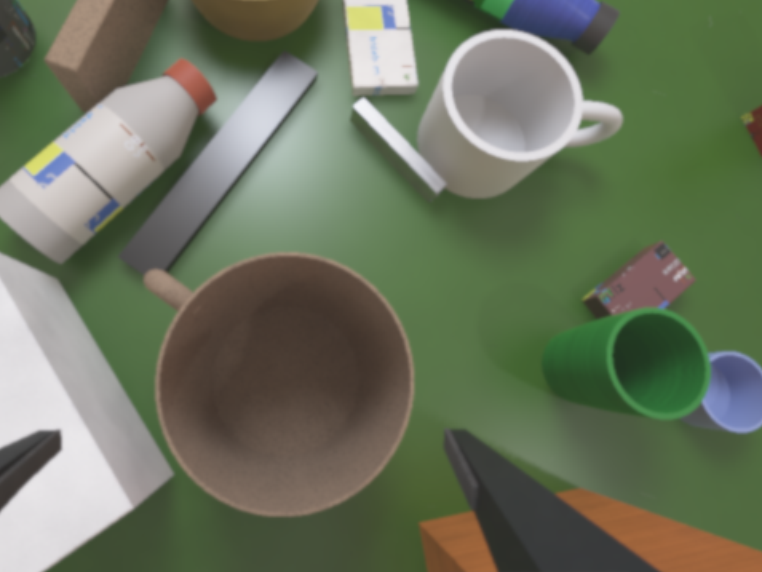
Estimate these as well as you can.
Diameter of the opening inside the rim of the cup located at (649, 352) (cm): 5 centimetres
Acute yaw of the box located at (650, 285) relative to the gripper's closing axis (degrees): 37 degrees
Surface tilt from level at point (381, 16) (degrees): 0 degrees
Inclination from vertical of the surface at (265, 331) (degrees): 90 degrees
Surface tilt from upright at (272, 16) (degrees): 8 degrees
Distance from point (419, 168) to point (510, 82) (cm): 8 centimetres
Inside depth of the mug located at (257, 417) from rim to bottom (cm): 10 centimetres
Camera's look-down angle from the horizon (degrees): 76 degrees
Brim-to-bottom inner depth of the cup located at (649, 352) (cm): 7 centimetres
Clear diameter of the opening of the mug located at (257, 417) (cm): 9 centimetres
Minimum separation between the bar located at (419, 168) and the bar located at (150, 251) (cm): 3 centimetres
